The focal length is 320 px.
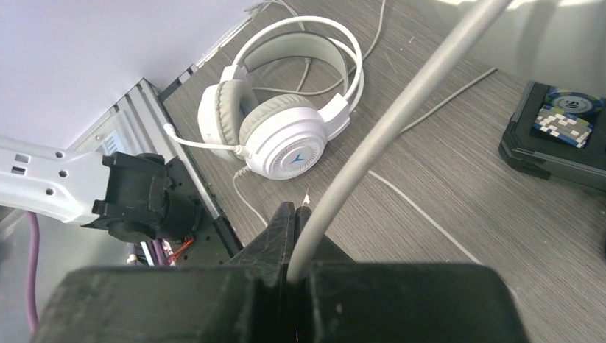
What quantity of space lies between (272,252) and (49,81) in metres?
0.604

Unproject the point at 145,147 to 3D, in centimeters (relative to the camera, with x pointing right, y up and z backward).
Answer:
(-26.1, 3.9, -52.5)

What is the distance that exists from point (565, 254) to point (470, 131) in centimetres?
14.3

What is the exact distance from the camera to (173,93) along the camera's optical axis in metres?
0.551

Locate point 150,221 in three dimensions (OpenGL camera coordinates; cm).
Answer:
(-15.8, -5.2, -32.7)

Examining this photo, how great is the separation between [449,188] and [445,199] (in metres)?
0.013

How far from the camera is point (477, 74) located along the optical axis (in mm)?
363

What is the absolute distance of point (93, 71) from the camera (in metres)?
0.538

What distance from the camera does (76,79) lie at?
53.0cm

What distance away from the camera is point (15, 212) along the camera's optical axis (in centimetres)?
60.0

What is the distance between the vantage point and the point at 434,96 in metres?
0.374

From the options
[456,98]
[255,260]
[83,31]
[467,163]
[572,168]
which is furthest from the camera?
[83,31]

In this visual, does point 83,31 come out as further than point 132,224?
Yes

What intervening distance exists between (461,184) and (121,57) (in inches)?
22.28

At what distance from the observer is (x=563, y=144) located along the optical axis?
26.3 centimetres

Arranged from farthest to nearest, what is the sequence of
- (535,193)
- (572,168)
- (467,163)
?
(467,163) > (535,193) > (572,168)

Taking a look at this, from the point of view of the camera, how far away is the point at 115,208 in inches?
11.80

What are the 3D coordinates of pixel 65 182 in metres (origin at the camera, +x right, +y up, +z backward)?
(-0.208, -0.009, -0.275)

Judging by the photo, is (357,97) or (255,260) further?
(357,97)

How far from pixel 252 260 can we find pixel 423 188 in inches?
11.74

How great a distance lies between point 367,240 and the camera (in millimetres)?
346

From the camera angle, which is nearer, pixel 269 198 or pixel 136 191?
pixel 136 191

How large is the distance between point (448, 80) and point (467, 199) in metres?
0.144
